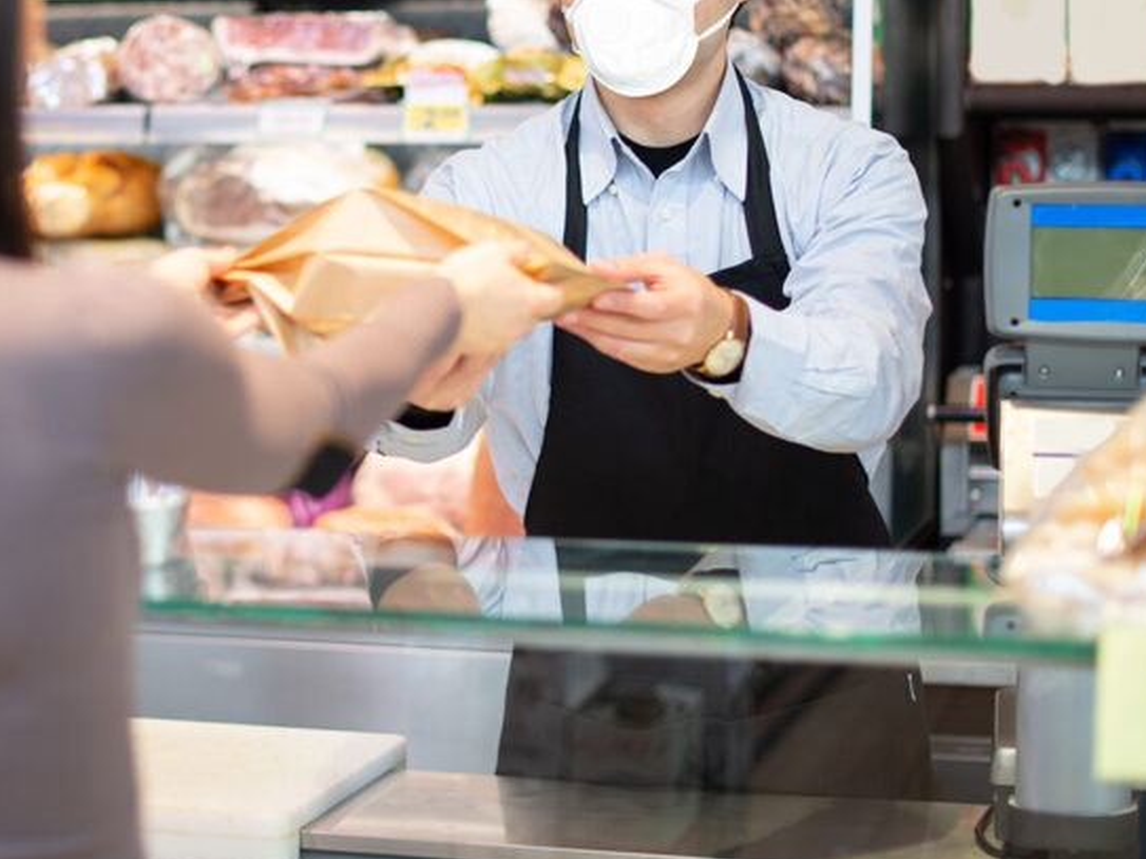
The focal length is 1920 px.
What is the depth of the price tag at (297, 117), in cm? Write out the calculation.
Edges: (256, 117), (327, 117)
True span ≈ 14.6 cm
Span in the image = 327 - 256 = 71 px
Depth = focal length · true span / span in the image = 1920 · 14.6 / 71 = 394.8 cm
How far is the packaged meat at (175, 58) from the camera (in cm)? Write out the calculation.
Edges: (115, 58), (220, 58)
True span ≈ 22.5 cm
Span in the image = 220 - 115 = 105 px
Depth = focal length · true span / span in the image = 1920 · 22.5 / 105 = 411.4 cm
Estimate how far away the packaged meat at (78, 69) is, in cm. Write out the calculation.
Edges: (27, 82), (117, 83)
True span ≈ 19.2 cm
Span in the image = √((117 - 27)² + (83 - 82)²) = 90 px
Depth = focal length · true span / span in the image = 1920 · 19.2 / 90 = 409.6 cm
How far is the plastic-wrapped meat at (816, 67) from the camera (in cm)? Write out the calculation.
Edges: (816, 35), (816, 105)
True span ≈ 13.3 cm
Span in the image = 105 - 35 = 70 px
Depth = focal length · true span / span in the image = 1920 · 13.3 / 70 = 364.8 cm
